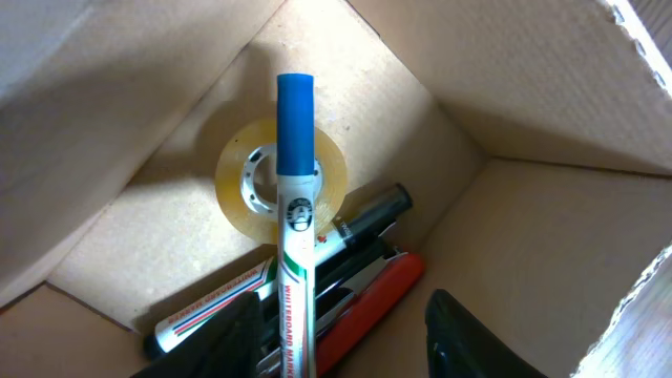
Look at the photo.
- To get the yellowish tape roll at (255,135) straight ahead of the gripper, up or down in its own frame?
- Up.
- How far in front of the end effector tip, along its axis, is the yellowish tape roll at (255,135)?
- 60 mm.
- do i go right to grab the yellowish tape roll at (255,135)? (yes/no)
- No.
